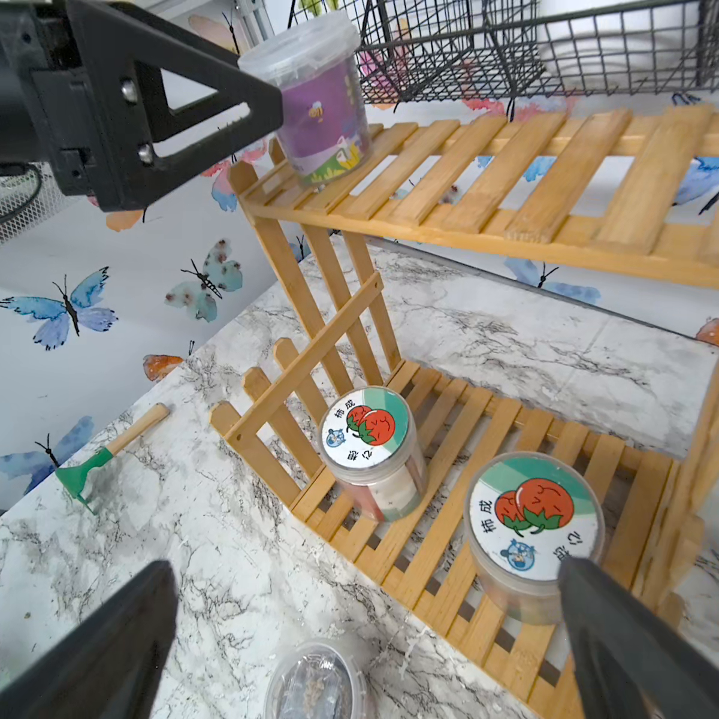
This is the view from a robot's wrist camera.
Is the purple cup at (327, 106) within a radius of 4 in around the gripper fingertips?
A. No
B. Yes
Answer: A. No
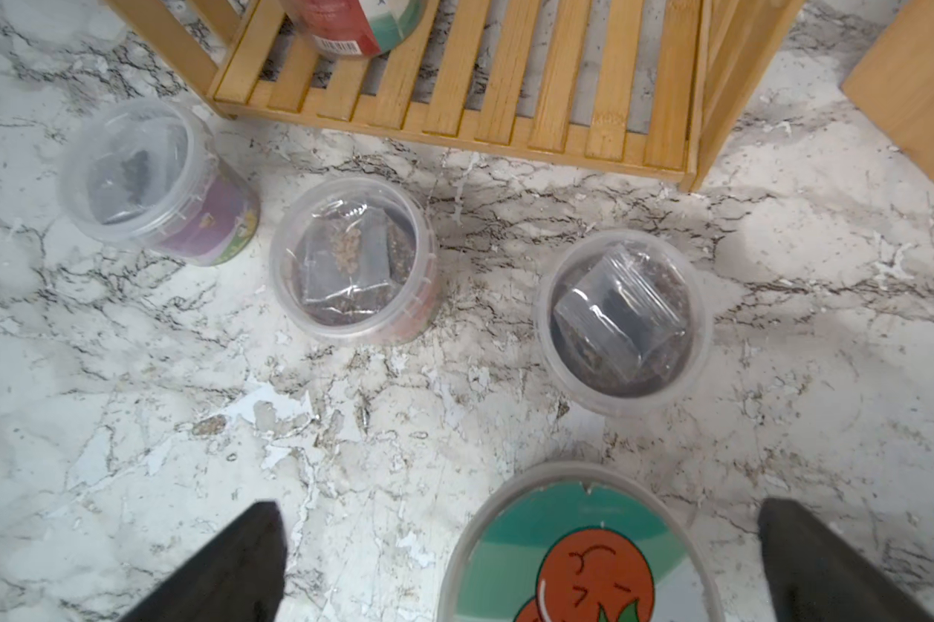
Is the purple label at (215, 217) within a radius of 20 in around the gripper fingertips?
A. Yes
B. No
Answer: A. Yes
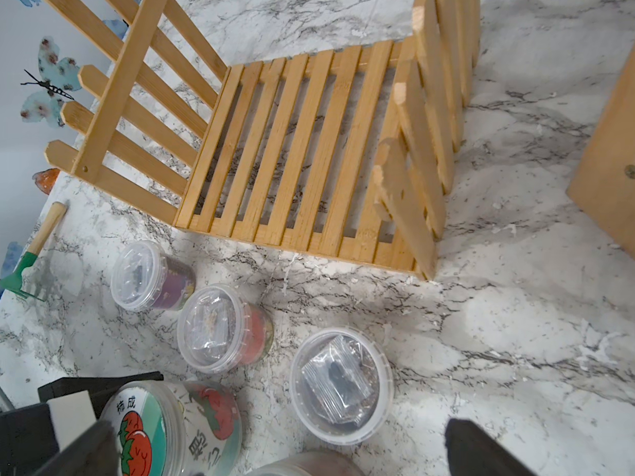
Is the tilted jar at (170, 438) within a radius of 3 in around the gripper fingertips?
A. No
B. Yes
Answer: A. No
